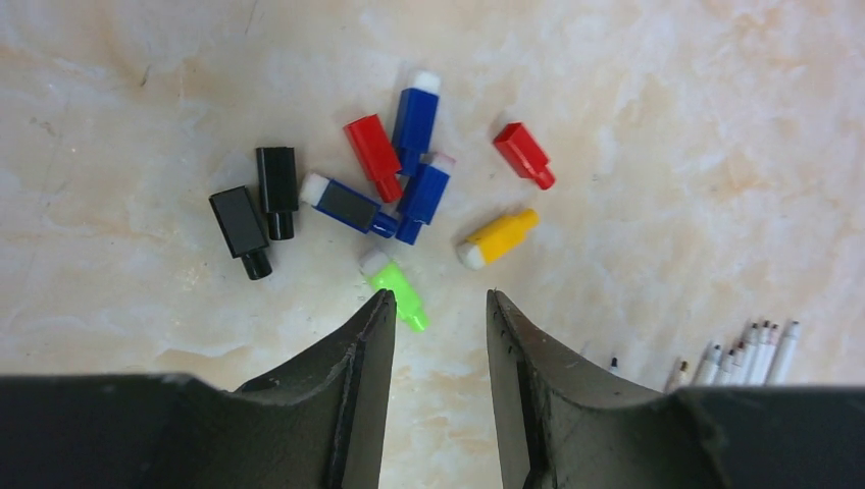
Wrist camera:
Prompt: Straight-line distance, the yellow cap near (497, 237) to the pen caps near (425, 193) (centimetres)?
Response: Just about 4 cm.

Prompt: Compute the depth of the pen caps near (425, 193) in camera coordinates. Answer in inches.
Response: The pen caps near (425, 193) sits about 7 in away.

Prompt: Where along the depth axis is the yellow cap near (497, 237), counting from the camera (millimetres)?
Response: Depth: 199 mm.

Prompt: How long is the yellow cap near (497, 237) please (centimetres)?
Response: I'd guess 4 cm.

